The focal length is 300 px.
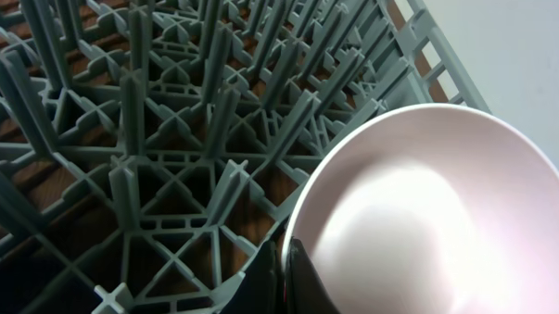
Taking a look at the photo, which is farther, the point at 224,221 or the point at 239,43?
the point at 239,43

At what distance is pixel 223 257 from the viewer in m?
0.21

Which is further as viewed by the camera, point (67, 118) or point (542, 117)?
point (542, 117)

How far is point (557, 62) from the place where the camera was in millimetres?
320

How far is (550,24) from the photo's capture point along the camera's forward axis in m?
0.33

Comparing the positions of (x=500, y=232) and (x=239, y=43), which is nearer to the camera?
(x=500, y=232)

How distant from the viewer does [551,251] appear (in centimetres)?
11.8

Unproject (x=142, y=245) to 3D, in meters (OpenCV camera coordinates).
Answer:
(-0.087, 0.056, 0.189)

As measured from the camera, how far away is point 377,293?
0.13 meters

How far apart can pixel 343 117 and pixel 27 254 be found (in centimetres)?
27.3

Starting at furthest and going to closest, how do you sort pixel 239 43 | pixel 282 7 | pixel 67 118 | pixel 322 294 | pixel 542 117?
pixel 542 117, pixel 239 43, pixel 282 7, pixel 67 118, pixel 322 294

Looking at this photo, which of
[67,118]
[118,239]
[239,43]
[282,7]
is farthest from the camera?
[239,43]

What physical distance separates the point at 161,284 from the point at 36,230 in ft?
0.26

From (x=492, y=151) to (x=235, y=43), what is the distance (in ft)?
0.82

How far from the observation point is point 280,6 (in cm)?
24.9

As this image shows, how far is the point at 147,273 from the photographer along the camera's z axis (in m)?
0.18

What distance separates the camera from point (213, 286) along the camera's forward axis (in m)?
0.19

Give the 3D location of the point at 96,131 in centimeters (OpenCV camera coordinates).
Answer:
(-13.3, -1.8, 21.7)

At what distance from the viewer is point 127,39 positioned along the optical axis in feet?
0.88

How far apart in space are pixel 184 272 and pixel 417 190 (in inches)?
5.56

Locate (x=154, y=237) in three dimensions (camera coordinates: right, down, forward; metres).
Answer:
(-0.080, 0.052, 0.193)

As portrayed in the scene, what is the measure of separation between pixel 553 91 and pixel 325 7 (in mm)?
274

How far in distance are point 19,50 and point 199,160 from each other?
6.16 inches
